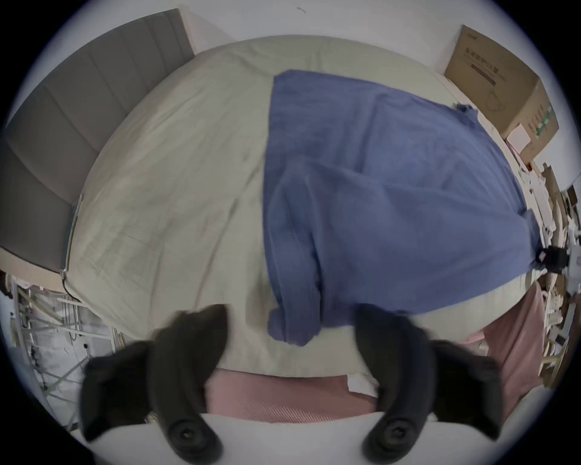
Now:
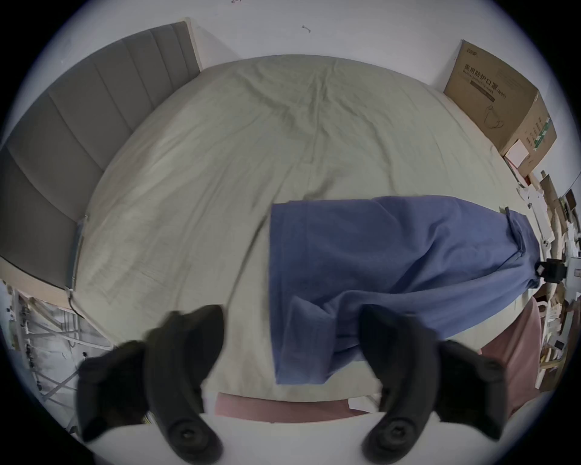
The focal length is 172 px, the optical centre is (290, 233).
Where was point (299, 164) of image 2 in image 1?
[292, 121]
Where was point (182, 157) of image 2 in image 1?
[175, 126]
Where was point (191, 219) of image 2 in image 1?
[181, 177]
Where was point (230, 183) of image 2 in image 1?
[221, 141]
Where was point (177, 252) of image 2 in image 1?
[165, 211]
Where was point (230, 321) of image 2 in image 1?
[216, 278]
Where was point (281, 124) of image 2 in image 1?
[275, 90]
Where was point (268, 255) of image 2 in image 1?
[259, 204]
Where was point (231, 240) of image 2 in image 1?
[220, 192]
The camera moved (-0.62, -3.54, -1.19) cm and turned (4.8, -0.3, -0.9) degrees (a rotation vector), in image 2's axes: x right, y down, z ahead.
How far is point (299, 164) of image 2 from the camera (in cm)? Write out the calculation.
In image 1: (292, 121)
Lens distortion: too large to triangulate
Depth by eye ≈ 21.1 cm
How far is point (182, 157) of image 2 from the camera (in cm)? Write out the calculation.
In image 1: (175, 126)
Lens distortion: too large to triangulate
Depth by eye ≈ 23.1 cm
